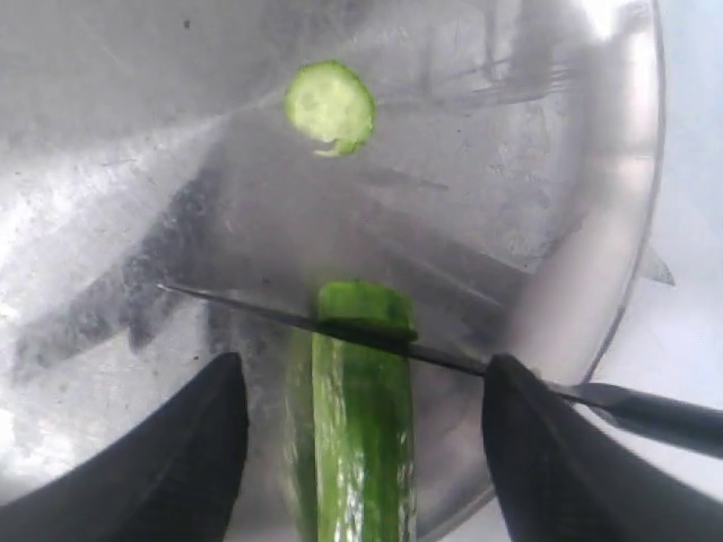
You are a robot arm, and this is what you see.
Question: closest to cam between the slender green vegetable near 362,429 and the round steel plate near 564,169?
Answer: The slender green vegetable.

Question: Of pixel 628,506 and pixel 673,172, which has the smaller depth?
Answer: Pixel 628,506.

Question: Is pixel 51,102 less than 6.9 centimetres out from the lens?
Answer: No.

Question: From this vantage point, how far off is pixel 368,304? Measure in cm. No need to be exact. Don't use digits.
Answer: Thirteen centimetres.

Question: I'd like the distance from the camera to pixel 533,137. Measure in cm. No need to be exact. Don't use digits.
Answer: Eighteen centimetres.

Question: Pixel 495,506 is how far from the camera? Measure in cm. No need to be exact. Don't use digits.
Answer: Seventeen centimetres.

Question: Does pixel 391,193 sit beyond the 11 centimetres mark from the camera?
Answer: Yes.

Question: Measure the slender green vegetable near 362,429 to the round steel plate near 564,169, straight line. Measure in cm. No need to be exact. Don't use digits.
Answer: Eleven centimetres.

